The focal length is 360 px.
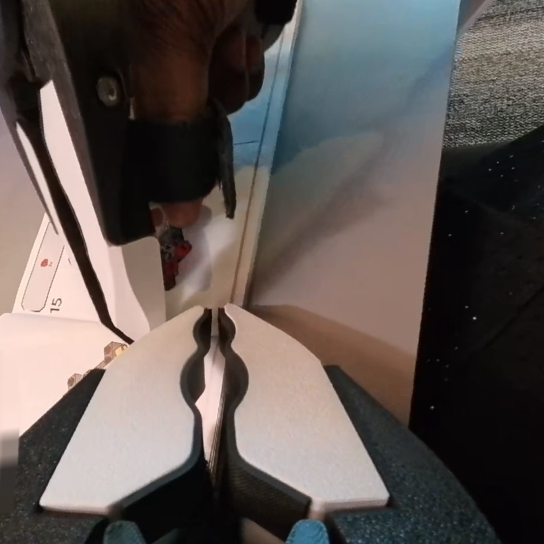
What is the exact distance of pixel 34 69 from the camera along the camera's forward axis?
0.312 feet

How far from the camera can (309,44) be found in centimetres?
20.3

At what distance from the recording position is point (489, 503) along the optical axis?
0.11 meters

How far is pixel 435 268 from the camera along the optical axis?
5.64 inches

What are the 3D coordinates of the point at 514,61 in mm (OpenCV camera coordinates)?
(543, -465, 1061)

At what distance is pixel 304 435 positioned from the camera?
2.87 inches

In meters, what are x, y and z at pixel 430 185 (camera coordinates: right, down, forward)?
(0.056, -0.029, 0.155)

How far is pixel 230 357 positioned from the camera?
3.93 inches

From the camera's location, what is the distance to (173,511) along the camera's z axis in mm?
62

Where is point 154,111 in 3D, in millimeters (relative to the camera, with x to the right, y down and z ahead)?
(-33, -41, 103)

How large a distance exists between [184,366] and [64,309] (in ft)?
0.36

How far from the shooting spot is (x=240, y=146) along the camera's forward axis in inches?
7.19

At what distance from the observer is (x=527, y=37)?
1083 millimetres
